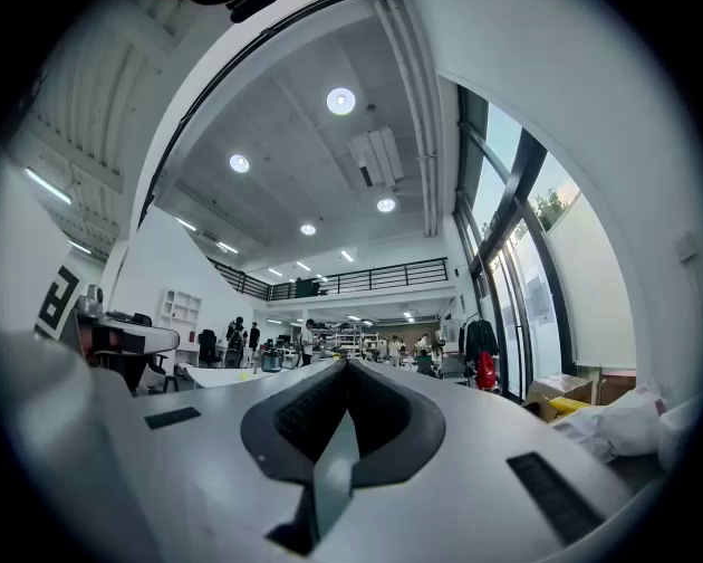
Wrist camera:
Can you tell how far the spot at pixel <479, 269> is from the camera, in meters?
3.226m
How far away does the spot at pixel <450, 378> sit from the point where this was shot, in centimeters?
246.4cm
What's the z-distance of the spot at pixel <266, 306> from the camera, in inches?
282.5in
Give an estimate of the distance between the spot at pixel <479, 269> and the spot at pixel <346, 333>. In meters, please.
4.521m
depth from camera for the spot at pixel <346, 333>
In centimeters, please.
588.2cm
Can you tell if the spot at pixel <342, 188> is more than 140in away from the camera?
Yes
